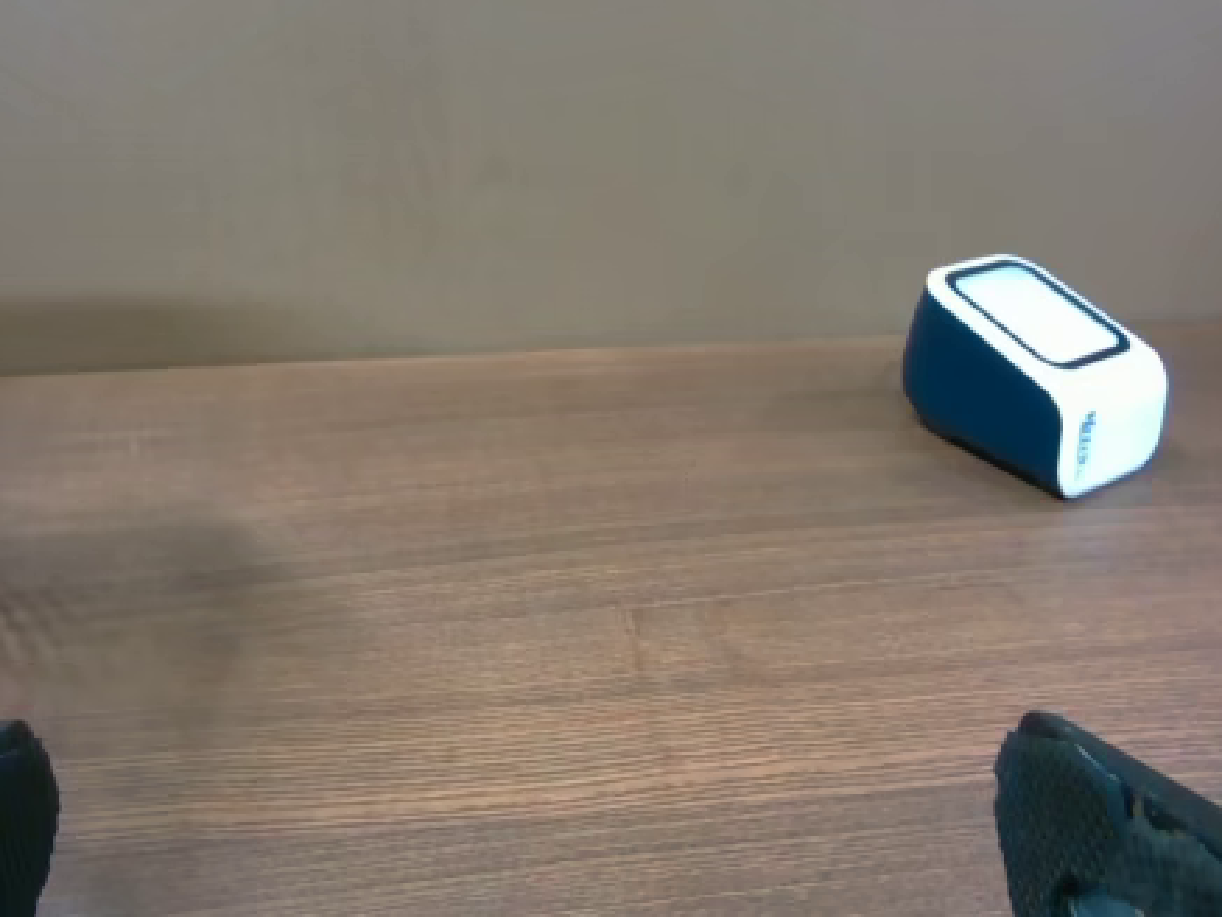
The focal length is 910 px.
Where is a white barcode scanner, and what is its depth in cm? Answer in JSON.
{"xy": [1033, 376], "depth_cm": 45.0}
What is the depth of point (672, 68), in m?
0.563
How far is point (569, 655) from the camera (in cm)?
36.9
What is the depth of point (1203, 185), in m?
0.626
